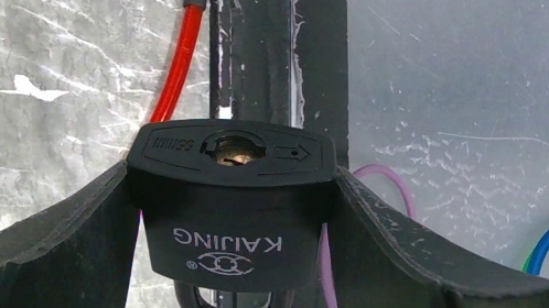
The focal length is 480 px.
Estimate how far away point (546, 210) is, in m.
0.53
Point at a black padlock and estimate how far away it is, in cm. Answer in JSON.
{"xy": [229, 177], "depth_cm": 12.1}
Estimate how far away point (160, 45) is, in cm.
34.9
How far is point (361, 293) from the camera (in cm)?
9.6
